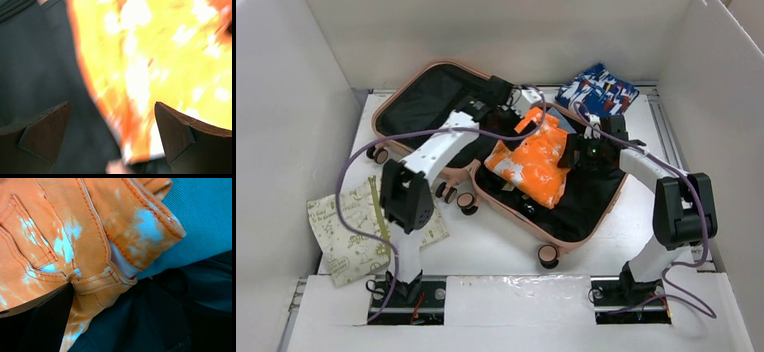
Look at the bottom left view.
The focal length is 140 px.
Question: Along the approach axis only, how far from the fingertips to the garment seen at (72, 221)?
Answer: 1.7 cm or so.

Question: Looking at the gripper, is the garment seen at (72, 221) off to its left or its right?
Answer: From what I can see, left.

